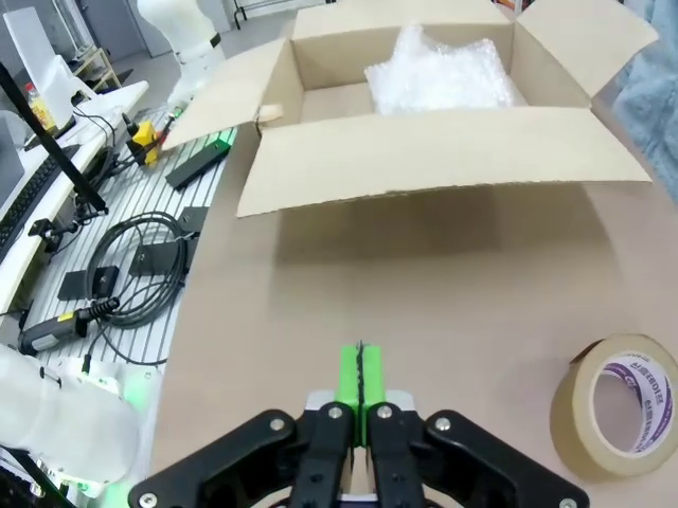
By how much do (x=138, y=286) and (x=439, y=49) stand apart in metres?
0.600

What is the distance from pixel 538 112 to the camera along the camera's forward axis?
12.38 inches

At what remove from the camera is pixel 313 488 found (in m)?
0.075

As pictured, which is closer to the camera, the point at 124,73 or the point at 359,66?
the point at 359,66

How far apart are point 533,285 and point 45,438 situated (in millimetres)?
534

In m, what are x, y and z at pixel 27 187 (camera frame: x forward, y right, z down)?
(0.757, -0.844, -0.202)

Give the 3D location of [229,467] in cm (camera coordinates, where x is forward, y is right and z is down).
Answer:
(8.1, -2.7, 5.0)

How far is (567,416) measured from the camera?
221 millimetres

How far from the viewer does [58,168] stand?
78.7cm

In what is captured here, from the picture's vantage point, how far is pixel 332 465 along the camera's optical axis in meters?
0.082

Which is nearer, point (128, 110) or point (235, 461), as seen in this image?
point (235, 461)

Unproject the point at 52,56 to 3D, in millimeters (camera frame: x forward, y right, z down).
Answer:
(909, -1014, -728)

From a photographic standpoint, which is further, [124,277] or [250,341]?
[124,277]

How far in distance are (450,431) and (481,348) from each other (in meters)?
0.226

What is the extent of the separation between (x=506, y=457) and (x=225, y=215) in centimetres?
41.8

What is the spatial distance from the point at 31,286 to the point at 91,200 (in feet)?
1.014

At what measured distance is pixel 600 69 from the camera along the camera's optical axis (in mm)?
297

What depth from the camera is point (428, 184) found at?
10.35 inches

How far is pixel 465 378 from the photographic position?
288 millimetres

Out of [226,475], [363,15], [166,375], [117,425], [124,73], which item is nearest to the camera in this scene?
[226,475]

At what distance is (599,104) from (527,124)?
1.059ft

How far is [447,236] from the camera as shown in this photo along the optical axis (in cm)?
37.1

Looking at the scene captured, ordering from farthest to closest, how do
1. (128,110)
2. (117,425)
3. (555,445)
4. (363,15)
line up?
(128,110), (363,15), (117,425), (555,445)
